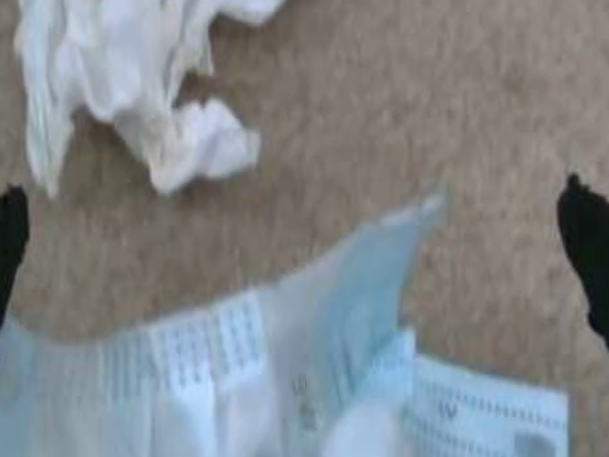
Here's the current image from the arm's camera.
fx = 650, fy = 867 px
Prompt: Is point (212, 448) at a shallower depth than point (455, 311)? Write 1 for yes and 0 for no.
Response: 1

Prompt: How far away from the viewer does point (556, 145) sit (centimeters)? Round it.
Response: In this image, the depth of point (556, 145) is roughly 17 cm.

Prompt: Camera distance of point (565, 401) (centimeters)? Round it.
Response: Measured from the camera, point (565, 401) is 14 cm away.

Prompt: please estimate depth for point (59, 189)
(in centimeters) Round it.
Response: In camera coordinates, point (59, 189) has a depth of 16 cm.

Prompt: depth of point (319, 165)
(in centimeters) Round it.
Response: Seen from the camera, point (319, 165) lies at a depth of 17 cm.

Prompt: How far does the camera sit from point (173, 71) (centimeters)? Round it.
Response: The depth of point (173, 71) is 16 cm.

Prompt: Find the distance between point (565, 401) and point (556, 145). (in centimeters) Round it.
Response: The real-world distance between point (565, 401) and point (556, 145) is approximately 5 cm.

